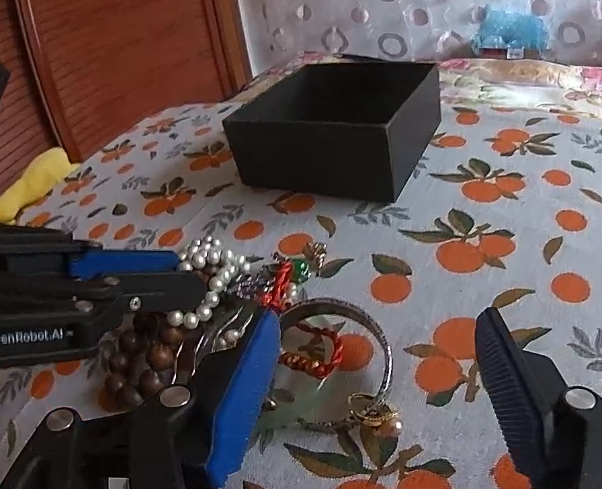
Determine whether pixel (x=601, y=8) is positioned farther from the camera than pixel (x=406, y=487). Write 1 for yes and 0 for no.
1

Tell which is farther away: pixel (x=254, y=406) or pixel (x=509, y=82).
pixel (x=509, y=82)

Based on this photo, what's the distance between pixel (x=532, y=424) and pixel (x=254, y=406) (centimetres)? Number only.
6.2

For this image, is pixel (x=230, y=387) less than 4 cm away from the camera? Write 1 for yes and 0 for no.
0

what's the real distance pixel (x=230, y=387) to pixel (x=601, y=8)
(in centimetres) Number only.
217.1

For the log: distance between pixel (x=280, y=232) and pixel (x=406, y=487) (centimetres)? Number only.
17.3

